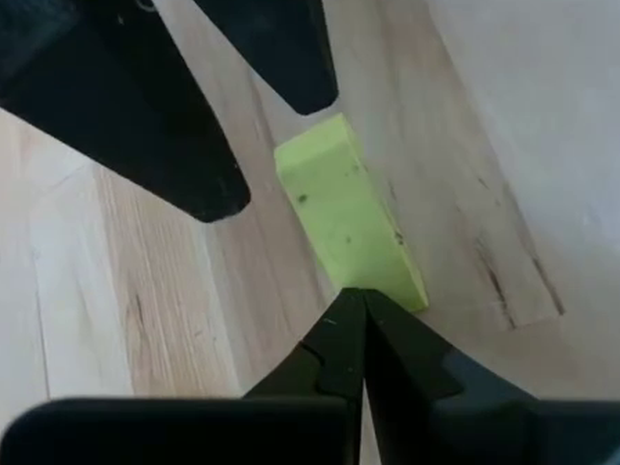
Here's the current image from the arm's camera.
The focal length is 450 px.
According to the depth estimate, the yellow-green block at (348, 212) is ten centimetres from the camera.
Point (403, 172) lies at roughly twelve centimetres from the camera.
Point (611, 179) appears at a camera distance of ten centimetres.
